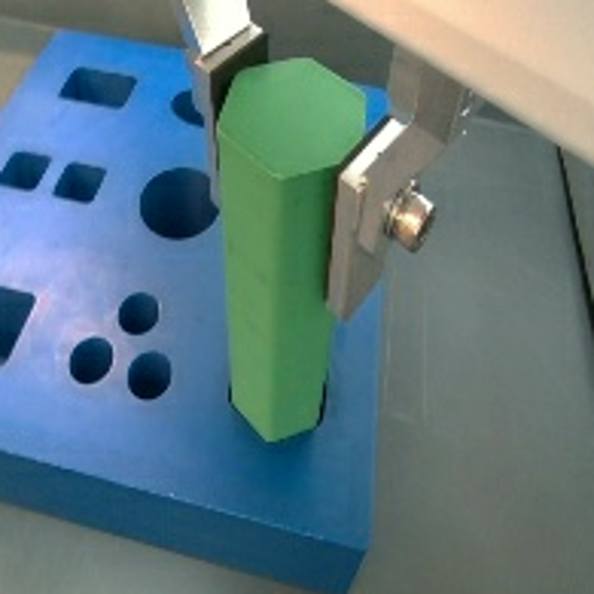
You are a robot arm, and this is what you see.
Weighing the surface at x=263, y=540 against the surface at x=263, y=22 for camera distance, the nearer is the surface at x=263, y=540.
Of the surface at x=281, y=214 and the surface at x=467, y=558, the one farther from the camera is the surface at x=467, y=558.
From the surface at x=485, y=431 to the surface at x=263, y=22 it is 286mm.
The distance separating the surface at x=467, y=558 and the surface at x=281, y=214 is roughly 171mm.
